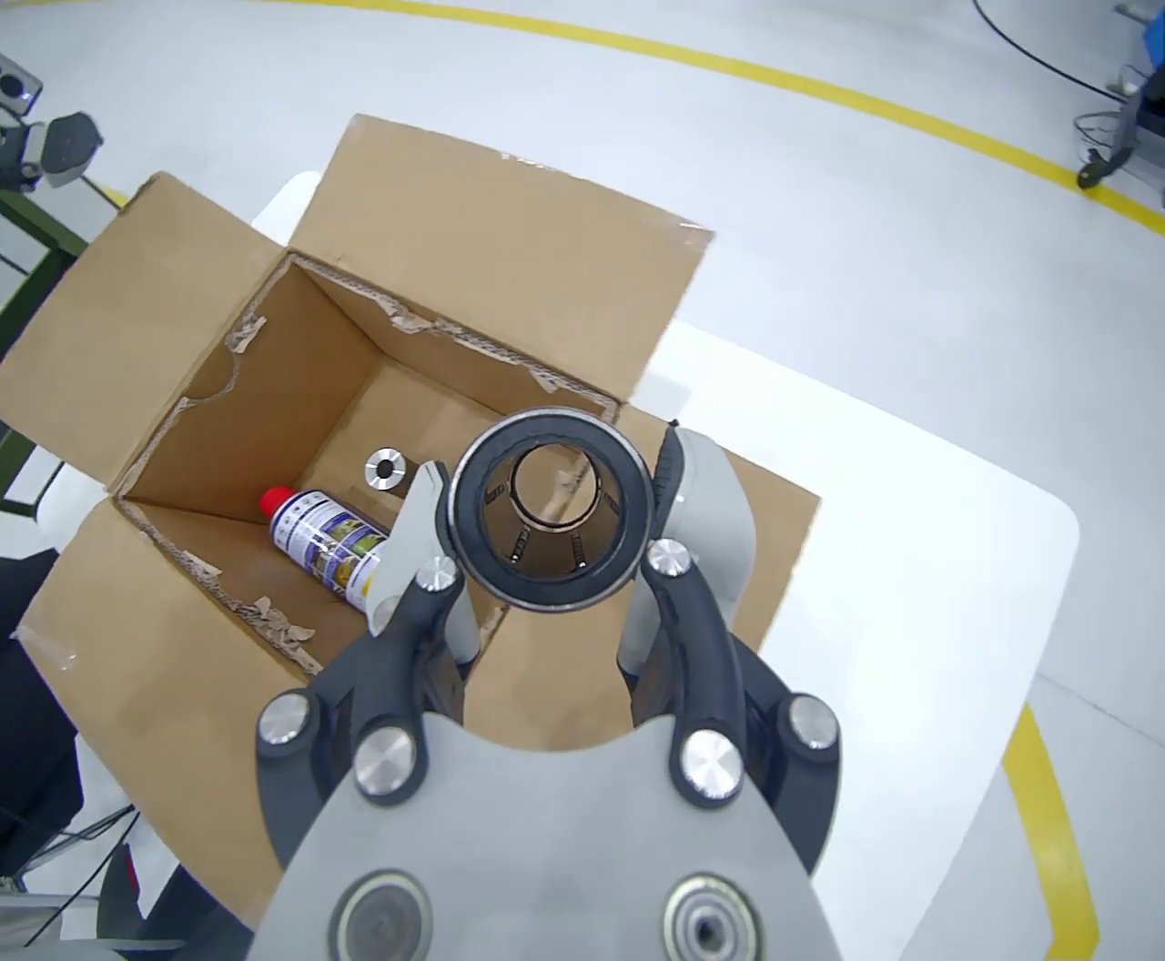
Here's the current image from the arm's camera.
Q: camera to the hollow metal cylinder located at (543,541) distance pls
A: roughly 11.5 cm
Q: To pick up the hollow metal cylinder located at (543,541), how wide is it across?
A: roughly 4.9 cm
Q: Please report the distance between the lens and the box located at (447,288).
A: roughly 29.5 cm
